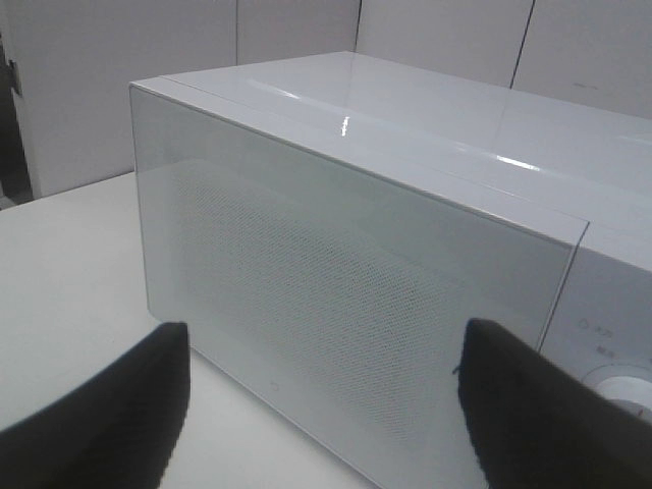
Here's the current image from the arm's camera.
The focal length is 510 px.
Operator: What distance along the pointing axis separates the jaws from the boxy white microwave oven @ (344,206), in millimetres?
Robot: 184 millimeters
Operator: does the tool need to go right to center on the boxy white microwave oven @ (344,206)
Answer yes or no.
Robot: Yes
